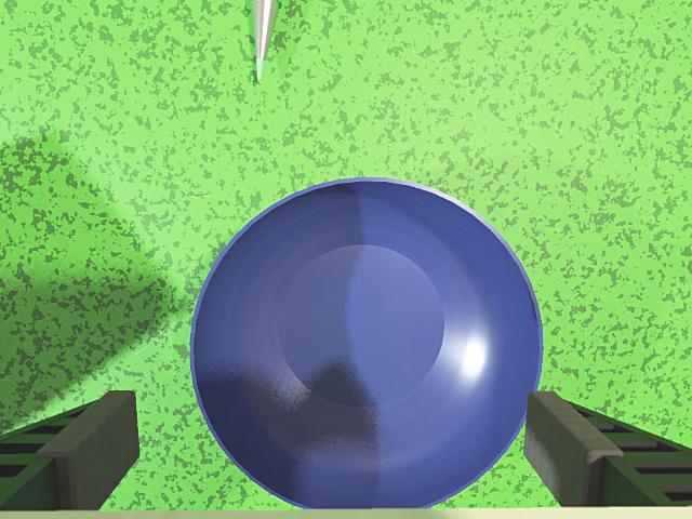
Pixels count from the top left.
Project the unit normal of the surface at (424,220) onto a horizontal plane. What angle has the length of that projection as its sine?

around 49 degrees

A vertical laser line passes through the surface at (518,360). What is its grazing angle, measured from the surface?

around 15 degrees

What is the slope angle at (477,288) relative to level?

around 44 degrees

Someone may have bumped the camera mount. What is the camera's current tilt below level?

around 83 degrees

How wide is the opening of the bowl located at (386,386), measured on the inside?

around 5.5 in

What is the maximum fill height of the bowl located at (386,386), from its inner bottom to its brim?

around 1.6 in

